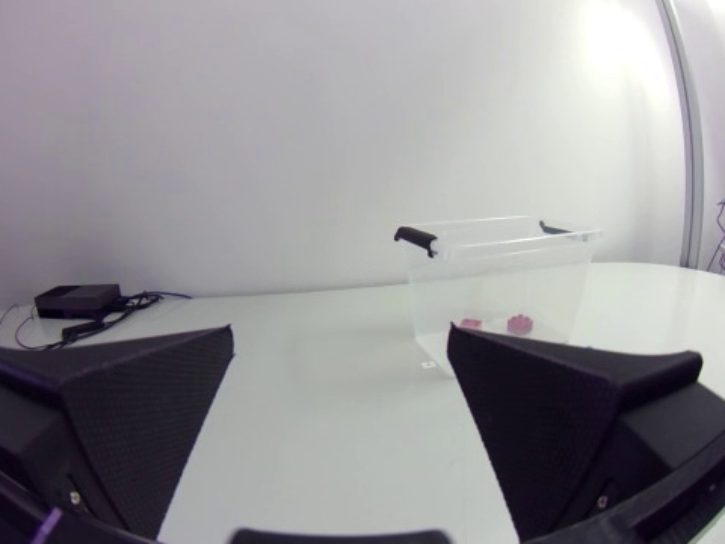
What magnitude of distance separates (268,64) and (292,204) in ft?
1.106

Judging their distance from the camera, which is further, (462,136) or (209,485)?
(462,136)

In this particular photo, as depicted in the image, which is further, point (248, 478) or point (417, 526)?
point (248, 478)

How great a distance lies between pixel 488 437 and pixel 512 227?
55.0cm

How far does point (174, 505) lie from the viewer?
8.58 inches

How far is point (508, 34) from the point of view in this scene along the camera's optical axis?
0.693 metres

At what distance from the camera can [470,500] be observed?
0.232 meters

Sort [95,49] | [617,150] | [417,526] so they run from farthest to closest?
[617,150] > [95,49] > [417,526]

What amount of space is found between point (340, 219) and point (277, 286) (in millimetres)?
218

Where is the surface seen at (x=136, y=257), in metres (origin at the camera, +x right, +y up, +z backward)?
(-0.567, 0.027, -0.729)

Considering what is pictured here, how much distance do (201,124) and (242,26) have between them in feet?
0.855

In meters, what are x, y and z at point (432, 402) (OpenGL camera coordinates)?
(0.084, -0.155, -0.379)

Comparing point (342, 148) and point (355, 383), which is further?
point (342, 148)

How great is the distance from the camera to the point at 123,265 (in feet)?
2.389

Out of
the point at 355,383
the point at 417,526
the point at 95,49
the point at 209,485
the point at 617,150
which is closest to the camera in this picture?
the point at 417,526

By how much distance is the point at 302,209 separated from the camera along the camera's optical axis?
756mm

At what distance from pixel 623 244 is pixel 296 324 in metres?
1.065

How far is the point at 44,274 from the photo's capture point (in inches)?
27.31

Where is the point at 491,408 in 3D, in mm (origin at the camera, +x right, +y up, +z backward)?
(34, -36, -79)

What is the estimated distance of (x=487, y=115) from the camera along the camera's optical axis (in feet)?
2.461

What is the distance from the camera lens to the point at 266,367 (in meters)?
0.469

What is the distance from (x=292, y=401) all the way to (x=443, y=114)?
69.1 cm

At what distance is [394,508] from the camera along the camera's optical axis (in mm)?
235
